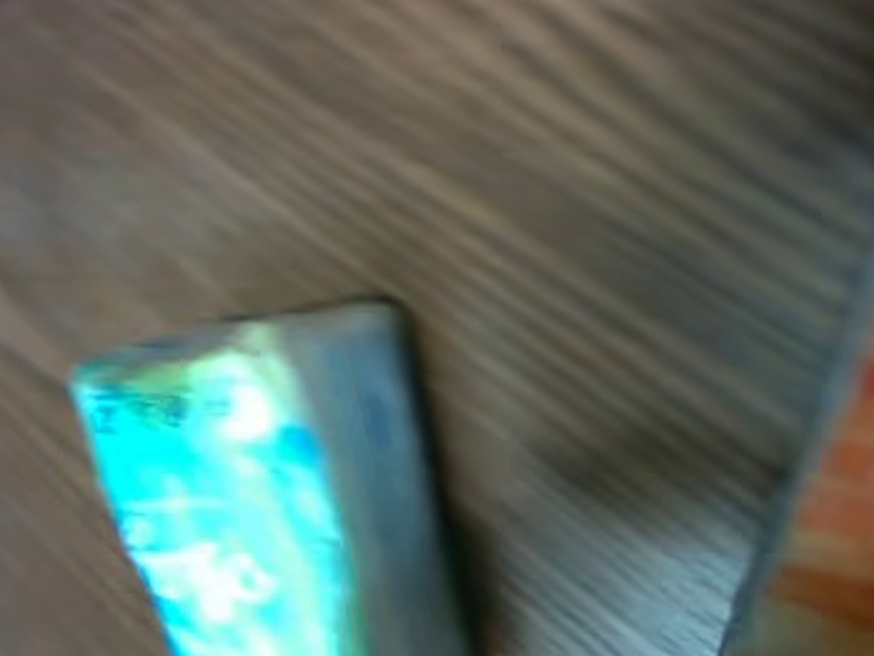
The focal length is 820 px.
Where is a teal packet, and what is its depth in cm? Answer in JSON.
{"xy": [254, 421], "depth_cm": 11.2}
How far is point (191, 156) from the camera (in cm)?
14.8
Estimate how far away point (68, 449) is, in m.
0.198
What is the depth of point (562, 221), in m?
0.112
